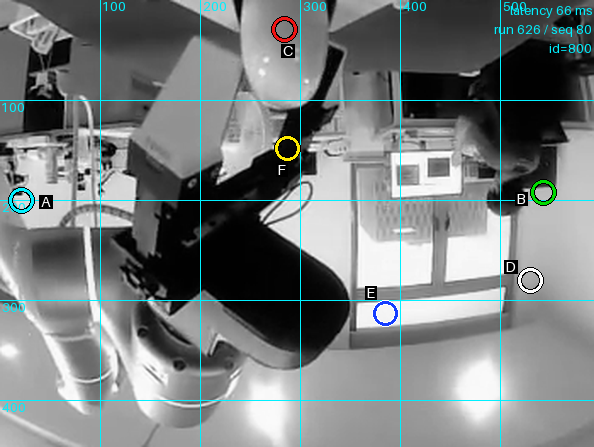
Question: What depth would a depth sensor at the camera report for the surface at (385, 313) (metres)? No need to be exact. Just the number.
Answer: 3.1

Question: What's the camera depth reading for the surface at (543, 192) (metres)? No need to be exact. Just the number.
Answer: 2.6

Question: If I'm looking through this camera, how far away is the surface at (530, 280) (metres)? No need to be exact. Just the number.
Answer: 2.9

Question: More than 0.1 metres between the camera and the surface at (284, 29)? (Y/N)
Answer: N.

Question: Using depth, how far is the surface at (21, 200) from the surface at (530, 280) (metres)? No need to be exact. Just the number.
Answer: 5.0

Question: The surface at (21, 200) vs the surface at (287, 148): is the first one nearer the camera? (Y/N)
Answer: N.

